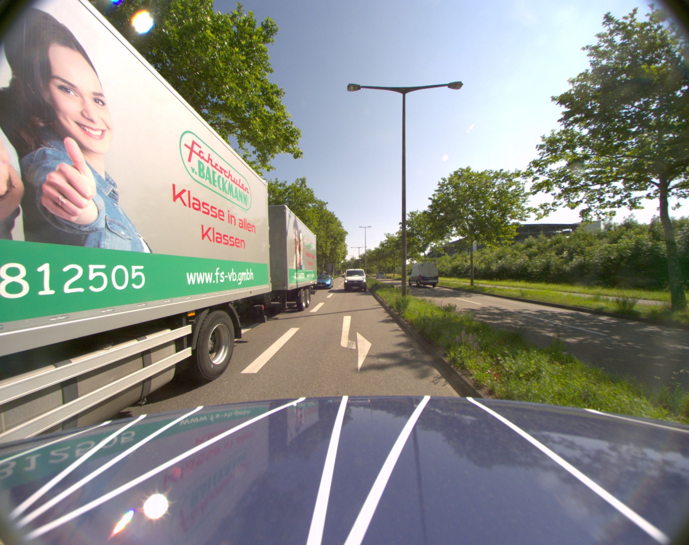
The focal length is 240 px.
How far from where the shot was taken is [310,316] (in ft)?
31.1

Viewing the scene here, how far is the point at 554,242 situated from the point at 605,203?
1073 inches

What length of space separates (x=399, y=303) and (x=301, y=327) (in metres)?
3.23

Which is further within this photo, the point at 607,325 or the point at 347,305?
the point at 347,305

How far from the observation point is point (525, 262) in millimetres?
31574

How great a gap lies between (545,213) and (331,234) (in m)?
27.1

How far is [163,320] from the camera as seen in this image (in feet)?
8.49

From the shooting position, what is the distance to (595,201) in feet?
36.6

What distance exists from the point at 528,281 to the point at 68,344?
124ft

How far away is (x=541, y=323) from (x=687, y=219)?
82.1 feet

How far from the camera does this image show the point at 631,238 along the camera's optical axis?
21.4 metres

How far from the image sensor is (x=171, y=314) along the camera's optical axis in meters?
2.71

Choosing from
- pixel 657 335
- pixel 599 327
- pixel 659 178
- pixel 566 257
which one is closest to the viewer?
pixel 657 335

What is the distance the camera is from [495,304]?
42.2 ft

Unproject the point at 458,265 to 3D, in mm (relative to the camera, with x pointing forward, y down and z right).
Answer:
(53640, -2135, 24884)

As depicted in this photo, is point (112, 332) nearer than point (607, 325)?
Yes

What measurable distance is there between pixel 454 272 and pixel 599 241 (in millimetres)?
28667

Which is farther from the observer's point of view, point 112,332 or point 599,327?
point 599,327

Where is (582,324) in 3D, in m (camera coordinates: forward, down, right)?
(8.02, 1.62, 7.86)

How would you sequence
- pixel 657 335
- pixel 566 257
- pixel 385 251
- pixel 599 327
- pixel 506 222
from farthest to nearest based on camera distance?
1. pixel 385 251
2. pixel 566 257
3. pixel 506 222
4. pixel 599 327
5. pixel 657 335

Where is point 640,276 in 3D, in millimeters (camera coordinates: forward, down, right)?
(18664, 106, 22751)

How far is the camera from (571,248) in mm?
28077

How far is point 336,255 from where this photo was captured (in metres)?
58.9
